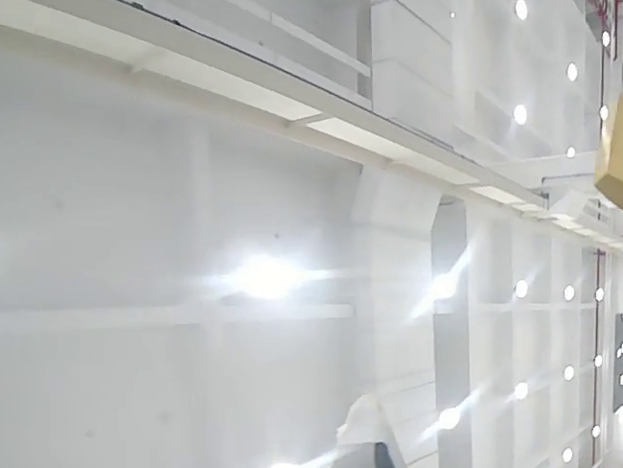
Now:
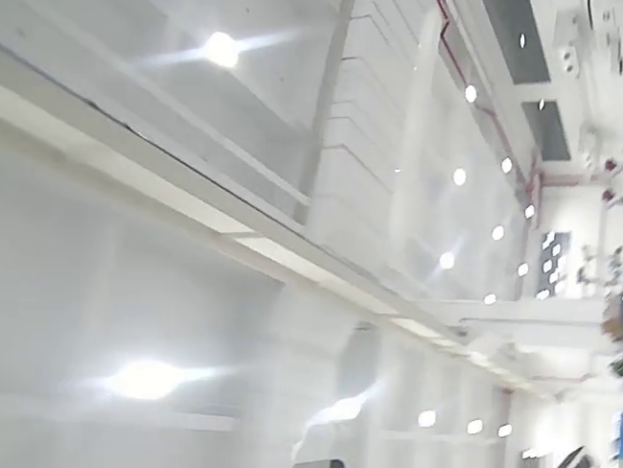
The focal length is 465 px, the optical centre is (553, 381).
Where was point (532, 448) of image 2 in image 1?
out of view
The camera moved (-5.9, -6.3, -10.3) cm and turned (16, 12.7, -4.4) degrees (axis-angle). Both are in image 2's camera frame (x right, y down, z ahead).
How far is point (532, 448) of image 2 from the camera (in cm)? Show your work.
Same point in image 1: out of view, so can't triangulate
Depth ≈ 794.9 cm
